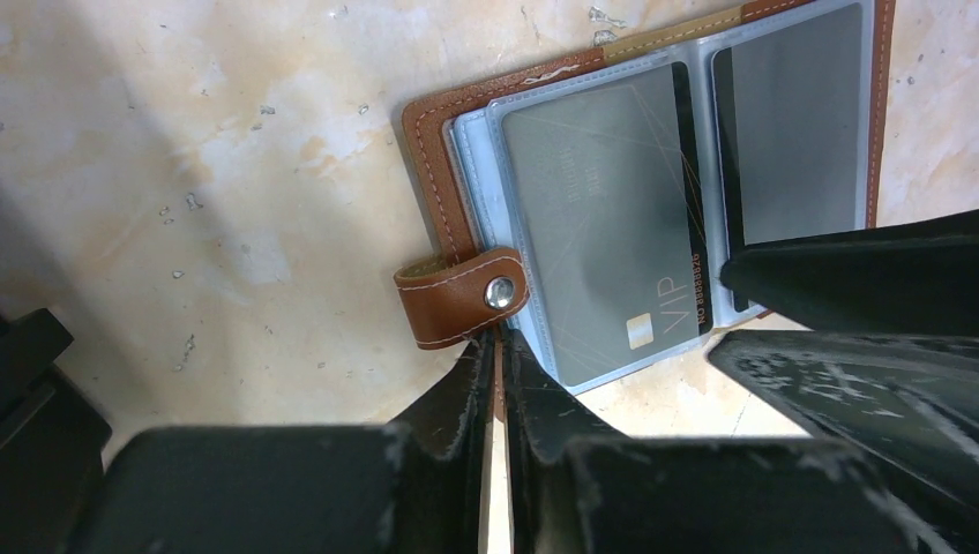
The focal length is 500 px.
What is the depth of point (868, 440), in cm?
11.1
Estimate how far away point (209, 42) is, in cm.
11.1
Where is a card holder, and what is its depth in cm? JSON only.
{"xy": [450, 314], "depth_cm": 13.5}
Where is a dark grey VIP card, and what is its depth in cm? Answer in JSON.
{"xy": [603, 170], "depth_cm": 14.1}
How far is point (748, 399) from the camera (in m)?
0.201
